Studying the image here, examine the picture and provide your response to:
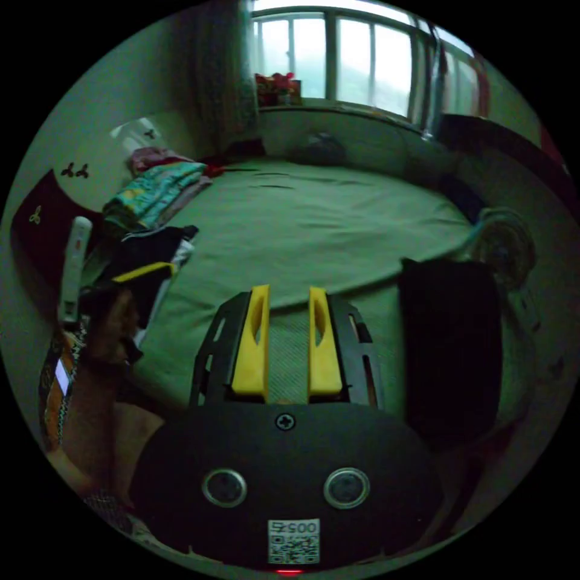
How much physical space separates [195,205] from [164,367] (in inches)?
28.66

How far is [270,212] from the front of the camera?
566 millimetres

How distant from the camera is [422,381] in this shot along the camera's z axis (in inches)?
8.04

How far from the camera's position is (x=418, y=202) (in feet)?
2.280

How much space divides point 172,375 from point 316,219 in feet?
1.953

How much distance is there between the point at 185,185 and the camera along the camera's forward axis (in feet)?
2.113

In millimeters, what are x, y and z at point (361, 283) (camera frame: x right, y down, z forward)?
(161, -28, 371)

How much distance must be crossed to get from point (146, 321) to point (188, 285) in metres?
0.148

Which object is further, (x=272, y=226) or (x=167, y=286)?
(x=272, y=226)

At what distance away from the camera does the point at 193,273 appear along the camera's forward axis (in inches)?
15.87

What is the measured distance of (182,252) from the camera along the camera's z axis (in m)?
0.411

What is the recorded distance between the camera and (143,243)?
0.420 m

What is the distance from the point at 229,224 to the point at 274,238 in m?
0.188

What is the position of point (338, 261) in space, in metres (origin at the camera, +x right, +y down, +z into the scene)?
(0.119, -0.087, 0.424)

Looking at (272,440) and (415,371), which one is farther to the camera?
(415,371)

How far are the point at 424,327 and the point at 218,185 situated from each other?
3.591 feet

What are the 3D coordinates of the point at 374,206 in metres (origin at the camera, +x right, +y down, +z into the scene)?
(0.355, -0.378, 0.618)

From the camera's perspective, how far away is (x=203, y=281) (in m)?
0.390

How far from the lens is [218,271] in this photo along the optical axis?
1.340 ft

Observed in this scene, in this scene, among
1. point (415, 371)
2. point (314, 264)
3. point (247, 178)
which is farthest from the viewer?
point (247, 178)

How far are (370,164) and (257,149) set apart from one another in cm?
94.9

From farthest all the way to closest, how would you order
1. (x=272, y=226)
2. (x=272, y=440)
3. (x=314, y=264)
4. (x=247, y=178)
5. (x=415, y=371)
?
(x=247, y=178) > (x=272, y=226) > (x=314, y=264) > (x=415, y=371) > (x=272, y=440)

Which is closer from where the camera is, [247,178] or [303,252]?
[303,252]
